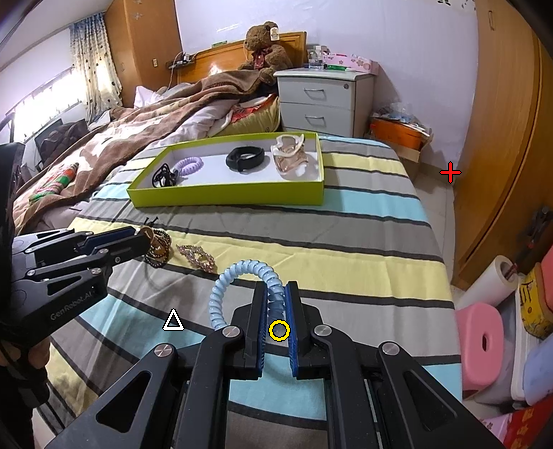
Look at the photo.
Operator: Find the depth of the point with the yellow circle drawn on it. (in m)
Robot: The camera is 0.155 m from the point with the yellow circle drawn on it.
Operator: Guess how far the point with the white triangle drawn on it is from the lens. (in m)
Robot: 0.165 m.
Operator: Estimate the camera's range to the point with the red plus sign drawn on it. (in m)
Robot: Approximately 1.059 m.
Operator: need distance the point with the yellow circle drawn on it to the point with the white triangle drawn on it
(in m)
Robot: roughly 0.093 m
